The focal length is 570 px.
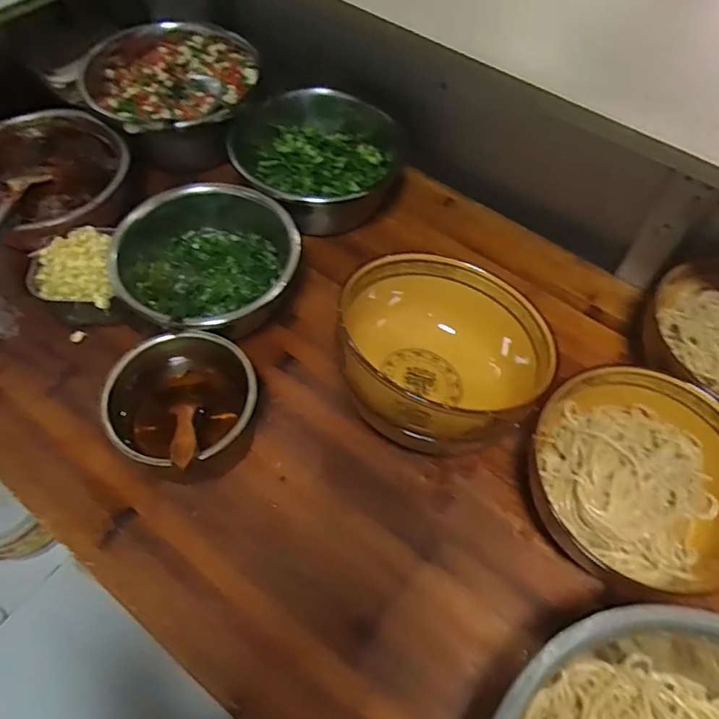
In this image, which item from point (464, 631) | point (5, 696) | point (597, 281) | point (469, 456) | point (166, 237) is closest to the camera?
point (464, 631)

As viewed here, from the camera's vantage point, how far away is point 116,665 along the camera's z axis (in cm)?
123.1

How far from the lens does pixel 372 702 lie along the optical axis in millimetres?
465

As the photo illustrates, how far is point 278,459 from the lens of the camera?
0.56 m

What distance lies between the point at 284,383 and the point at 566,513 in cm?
30.5

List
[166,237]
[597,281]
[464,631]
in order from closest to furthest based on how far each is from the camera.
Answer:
1. [464,631]
2. [166,237]
3. [597,281]

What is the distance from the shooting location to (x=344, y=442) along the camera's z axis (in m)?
0.58

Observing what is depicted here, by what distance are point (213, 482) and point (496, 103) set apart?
563 millimetres

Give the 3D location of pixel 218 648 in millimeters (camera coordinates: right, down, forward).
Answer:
(-117, 240, 476)

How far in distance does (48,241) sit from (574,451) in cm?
60.1

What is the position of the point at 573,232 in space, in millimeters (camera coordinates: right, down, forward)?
(277, -165, 742)

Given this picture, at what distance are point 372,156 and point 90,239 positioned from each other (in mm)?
361

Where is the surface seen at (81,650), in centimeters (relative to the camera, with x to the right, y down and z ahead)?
(-59.2, 61.9, 121.9)

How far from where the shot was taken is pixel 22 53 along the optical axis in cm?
99.4

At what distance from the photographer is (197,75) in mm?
786

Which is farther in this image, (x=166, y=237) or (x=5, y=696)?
(x=5, y=696)

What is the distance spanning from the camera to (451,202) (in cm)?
78.3

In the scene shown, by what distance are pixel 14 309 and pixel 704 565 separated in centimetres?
75.4

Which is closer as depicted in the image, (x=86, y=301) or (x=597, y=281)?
(x=86, y=301)

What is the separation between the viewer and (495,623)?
1.625 ft

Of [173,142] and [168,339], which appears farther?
[173,142]

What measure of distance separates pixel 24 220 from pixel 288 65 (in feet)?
1.21

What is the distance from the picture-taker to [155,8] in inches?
37.60
